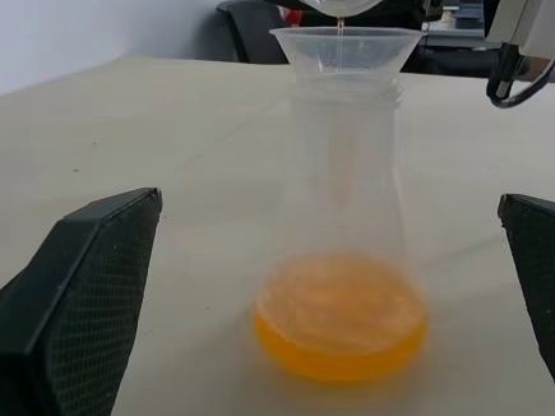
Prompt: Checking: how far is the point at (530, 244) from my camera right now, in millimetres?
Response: Approx. 89 mm

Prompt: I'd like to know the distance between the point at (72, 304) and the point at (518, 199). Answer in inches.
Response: Approx. 3.1 in

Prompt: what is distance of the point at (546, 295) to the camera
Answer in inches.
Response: Approx. 3.3 in

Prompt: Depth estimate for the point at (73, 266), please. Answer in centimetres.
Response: Approx. 6.7 cm

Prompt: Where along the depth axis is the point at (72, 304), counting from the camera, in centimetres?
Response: Approx. 6.5 cm

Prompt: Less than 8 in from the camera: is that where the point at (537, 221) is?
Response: Yes

